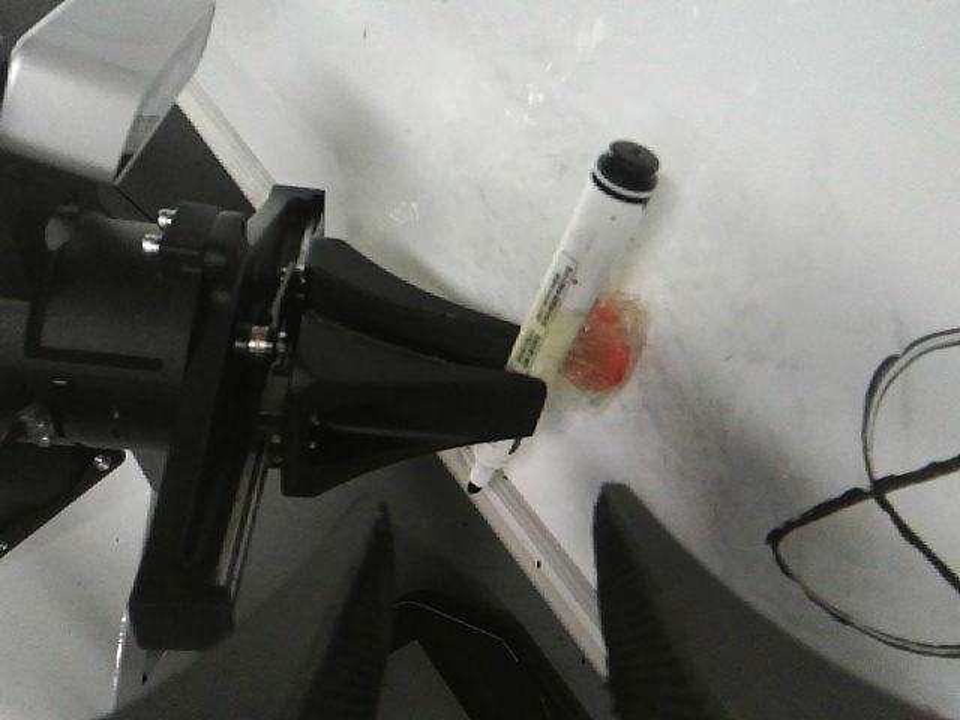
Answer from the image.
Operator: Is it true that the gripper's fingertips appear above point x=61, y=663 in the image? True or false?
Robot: True
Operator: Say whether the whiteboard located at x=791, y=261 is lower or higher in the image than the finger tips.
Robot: Higher
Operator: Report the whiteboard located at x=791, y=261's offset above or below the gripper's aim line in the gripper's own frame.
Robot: Up 1.1 inches
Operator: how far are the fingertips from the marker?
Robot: 4.0 inches
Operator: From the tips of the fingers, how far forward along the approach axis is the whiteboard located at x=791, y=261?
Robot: 2.9 inches
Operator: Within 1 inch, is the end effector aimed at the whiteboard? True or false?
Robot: False
